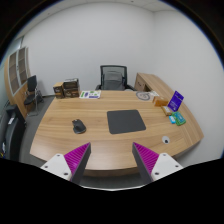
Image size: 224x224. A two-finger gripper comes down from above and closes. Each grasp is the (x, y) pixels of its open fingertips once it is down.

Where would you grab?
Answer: [[73, 127], [84, 123]]

